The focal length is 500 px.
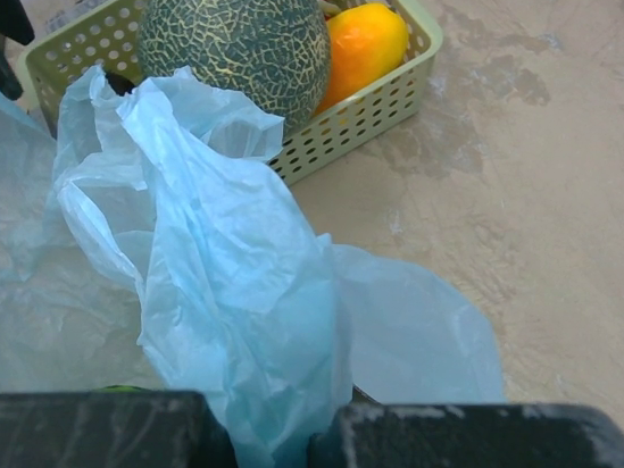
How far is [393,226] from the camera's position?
1.305 ft

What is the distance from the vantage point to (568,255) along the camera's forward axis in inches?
14.67

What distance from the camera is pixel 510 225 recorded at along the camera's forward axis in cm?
38.5

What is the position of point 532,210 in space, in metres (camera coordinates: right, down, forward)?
(0.168, -0.018, 0.388)

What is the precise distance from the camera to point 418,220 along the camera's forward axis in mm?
397

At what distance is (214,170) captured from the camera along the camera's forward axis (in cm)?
9.7

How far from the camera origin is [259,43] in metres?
0.25

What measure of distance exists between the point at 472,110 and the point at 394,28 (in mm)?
120

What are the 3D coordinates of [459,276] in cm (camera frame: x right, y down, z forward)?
(11.0, 3.2, 37.6)

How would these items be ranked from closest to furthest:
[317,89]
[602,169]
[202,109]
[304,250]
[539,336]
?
[304,250] < [202,109] < [317,89] < [539,336] < [602,169]

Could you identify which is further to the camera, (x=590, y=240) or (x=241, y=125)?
(x=590, y=240)

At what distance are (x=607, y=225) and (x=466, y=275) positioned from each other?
0.358 ft

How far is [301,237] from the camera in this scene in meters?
0.09

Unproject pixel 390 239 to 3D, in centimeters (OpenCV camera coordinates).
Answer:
(6.1, 0.4, 39.5)

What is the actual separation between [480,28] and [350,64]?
0.18m

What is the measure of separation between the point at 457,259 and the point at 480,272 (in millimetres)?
19

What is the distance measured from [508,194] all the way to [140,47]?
0.29 metres

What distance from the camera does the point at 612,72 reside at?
0.42 m

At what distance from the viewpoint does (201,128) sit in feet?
0.41

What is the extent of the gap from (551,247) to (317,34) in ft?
0.77

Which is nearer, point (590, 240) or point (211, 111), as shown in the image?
point (211, 111)

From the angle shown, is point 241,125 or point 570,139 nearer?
point 241,125

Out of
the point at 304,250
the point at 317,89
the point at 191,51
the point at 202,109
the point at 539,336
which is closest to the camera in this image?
the point at 304,250
